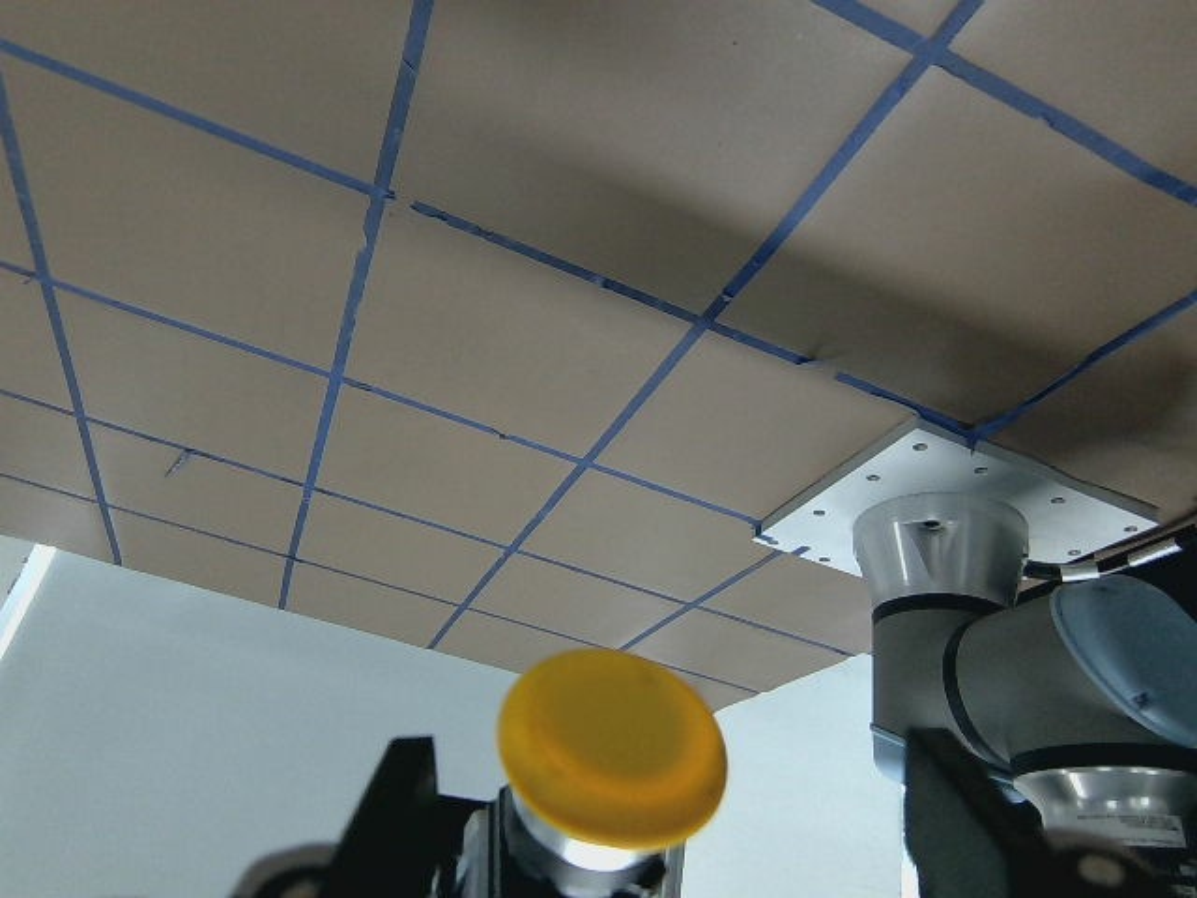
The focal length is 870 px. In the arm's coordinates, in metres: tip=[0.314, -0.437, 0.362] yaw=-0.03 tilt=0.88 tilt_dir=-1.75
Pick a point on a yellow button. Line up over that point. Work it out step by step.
Yellow button: pixel (612, 753)
Where the gripper would land: above the image
Gap right in the image ≈ -0.013 m
Gap up in the image ≈ -0.037 m
Image right, in the arm's axes = (cos(yaw), sin(yaw)) = (cos(-0.03), sin(-0.03)) = (1.000, -0.030)
Image up, in the arm's axes = (-sin(yaw), cos(yaw)) = (0.030, 1.000)
Move = gap right × image right + gap up × image up = -0.013 × (1.000, -0.030) + (-0.037) × (0.030, 1.000) = (-0.014, -0.037) m
New position = tip + move = (0.314, -0.437) + (-0.014, -0.037) = (0.300, -0.474) m
Distance to move = √((-0.014)² + (-0.037)²) = 0.040 m
Already lined up (within 0.02 m)? 0.040 ≥ 0.02, so no
